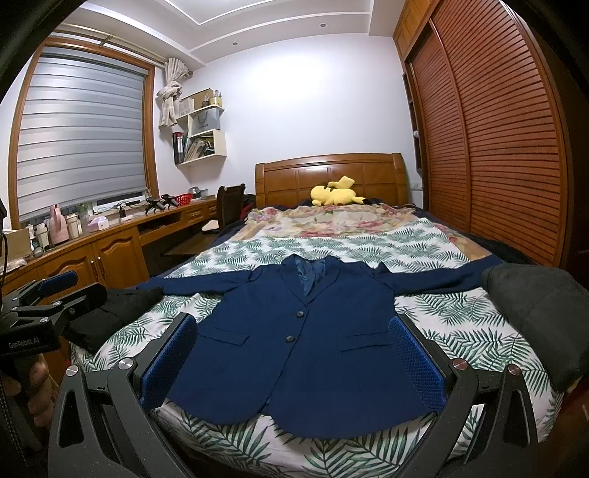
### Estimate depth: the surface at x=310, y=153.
It's 199 cm away.

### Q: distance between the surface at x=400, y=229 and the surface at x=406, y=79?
About 162 cm, straight-line.

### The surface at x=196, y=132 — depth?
Roughly 190 cm.

